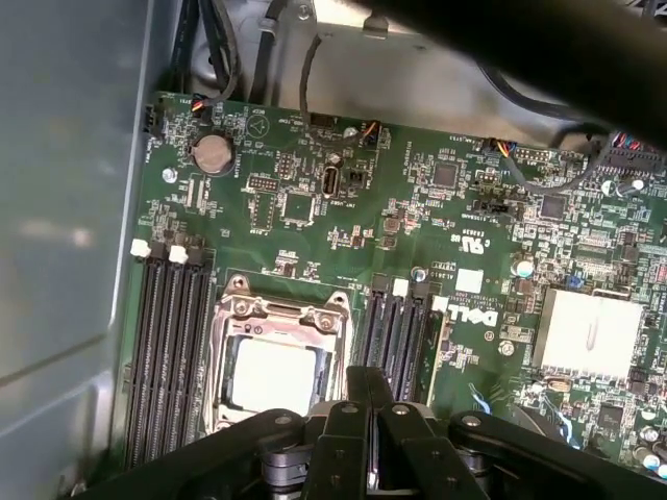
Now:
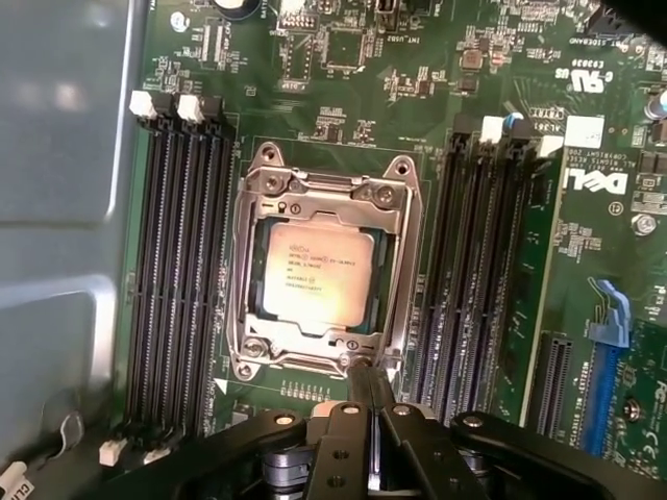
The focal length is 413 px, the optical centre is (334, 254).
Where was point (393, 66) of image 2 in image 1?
[334, 223]
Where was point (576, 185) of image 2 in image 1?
[463, 318]
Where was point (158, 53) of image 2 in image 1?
[151, 197]
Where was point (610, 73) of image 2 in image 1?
[488, 241]
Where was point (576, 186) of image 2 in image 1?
[463, 319]
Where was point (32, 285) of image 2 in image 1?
[56, 397]
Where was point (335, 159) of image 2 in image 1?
[289, 290]
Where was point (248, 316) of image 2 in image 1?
[220, 406]
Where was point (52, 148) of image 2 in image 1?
[73, 295]
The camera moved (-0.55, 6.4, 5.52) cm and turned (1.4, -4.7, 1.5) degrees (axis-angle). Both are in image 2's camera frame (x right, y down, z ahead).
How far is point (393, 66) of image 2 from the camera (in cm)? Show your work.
Match in image 1: (334, 223)
Lens distortion: small
With the camera's turn undone = (334, 223) rotated by (-1.4, 4.7, -1.5) degrees = (367, 233)
Disparity in y = 233 - 66 = 167 px
Pixels from centre = 233 - 254 = -21 px
Depth = (focal length * move down - pixels from centre * move ahead) / disparity = (413 * 6.4 - (-21) * 5.52) / 167 = (2643.2 - (-115.92)) / 167 = 2759.12 / 167 = 16.5 cm
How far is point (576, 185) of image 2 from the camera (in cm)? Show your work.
Match in image 1: (463, 318)
Lens distortion: small
With the camera's turn undone = (463, 318) rotated by (-1.4, 4.7, -1.5) degrees = (504, 326)
Disparity in y = 326 - 185 = 141 px
Pixels from centre = 326 - 254 = 72 px
Depth = (focal length * move down - pixels from centre * move ahead) / disparity = (413 * 6.4 - 72 * 5.52) / 141 = (2643.2 - 397.44) / 141 = 2245.76 / 141 = 15.9 cm
